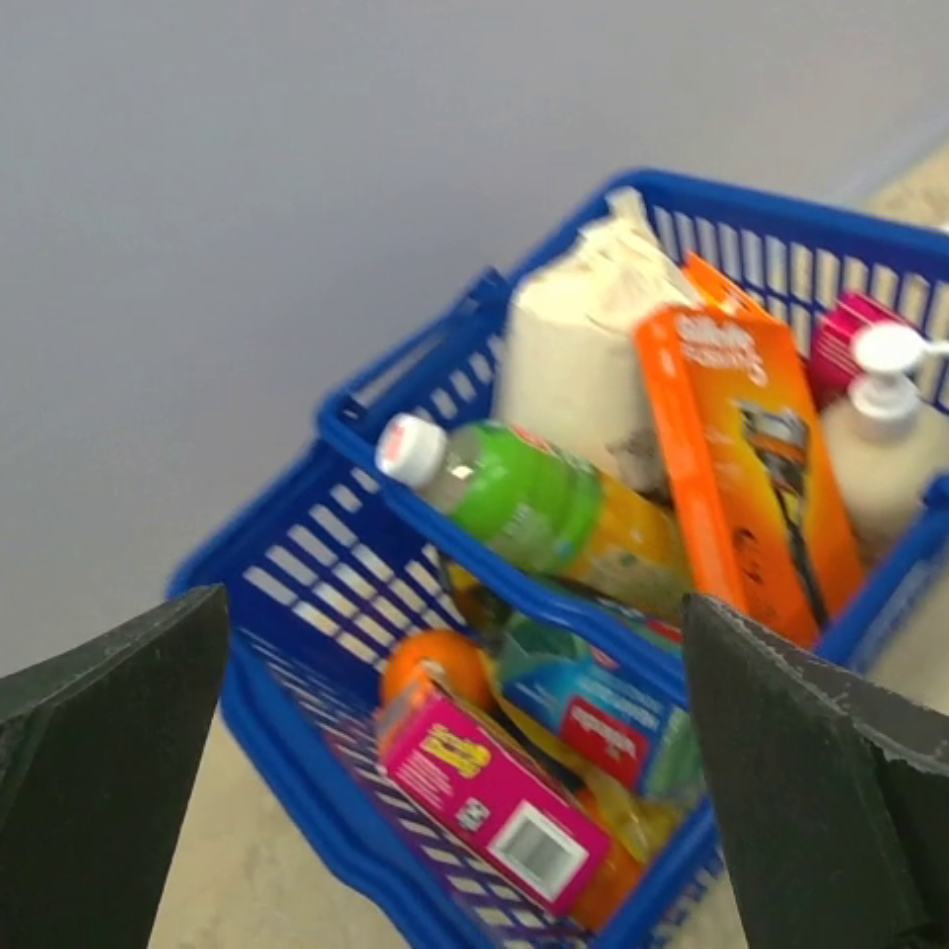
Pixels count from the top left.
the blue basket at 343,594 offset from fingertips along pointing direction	18.1 cm
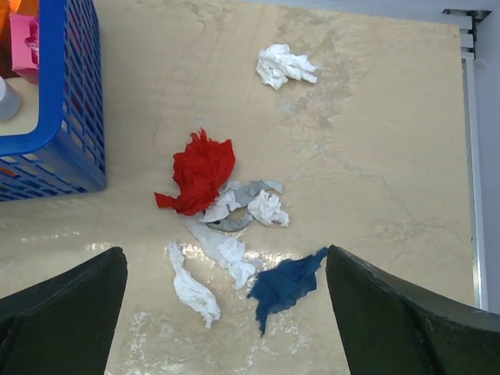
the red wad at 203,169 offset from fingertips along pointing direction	19.7 cm
